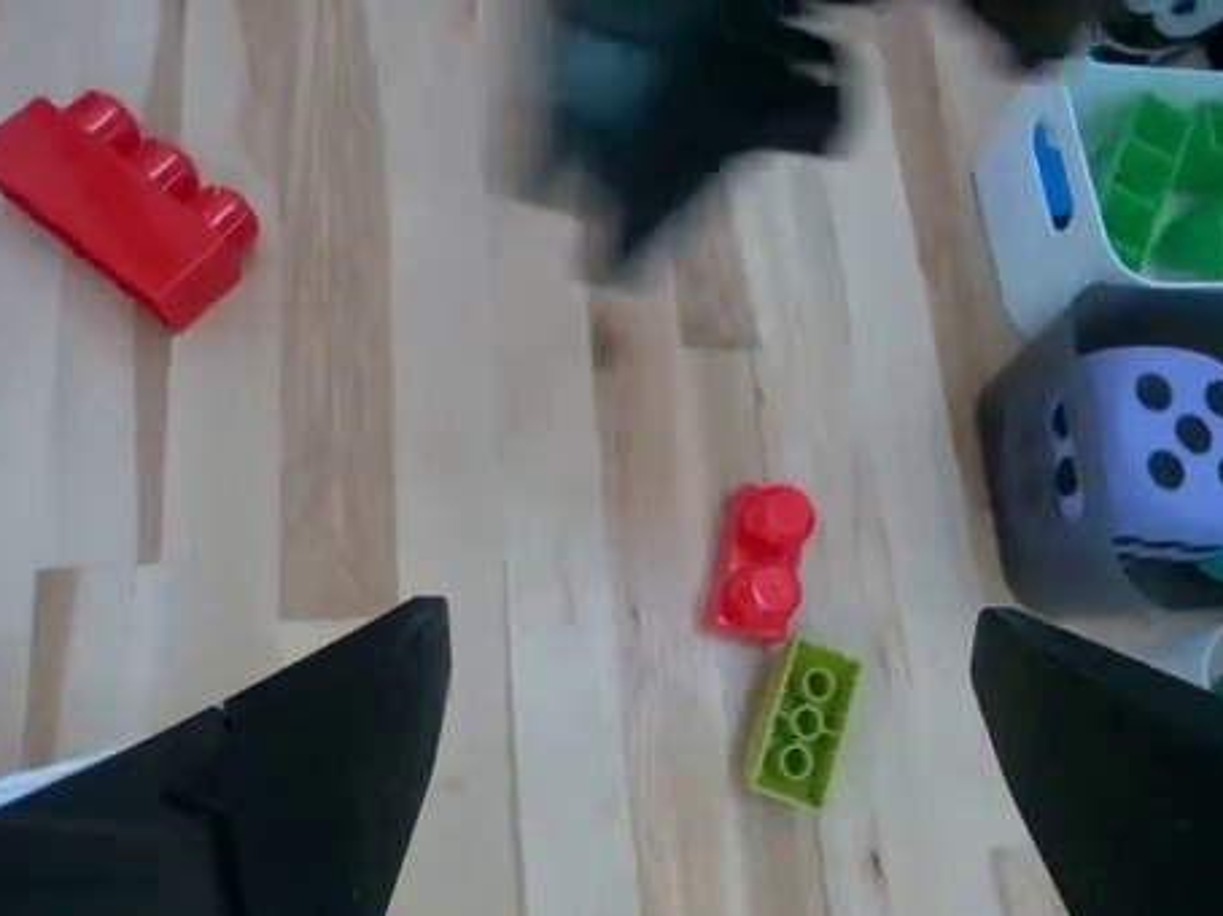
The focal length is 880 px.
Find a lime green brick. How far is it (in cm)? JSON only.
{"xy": [809, 720], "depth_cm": 35.9}
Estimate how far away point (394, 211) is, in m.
0.399
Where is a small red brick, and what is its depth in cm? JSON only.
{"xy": [766, 561], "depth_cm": 35.7}
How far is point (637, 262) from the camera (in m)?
0.233
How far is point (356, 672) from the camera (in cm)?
8.3
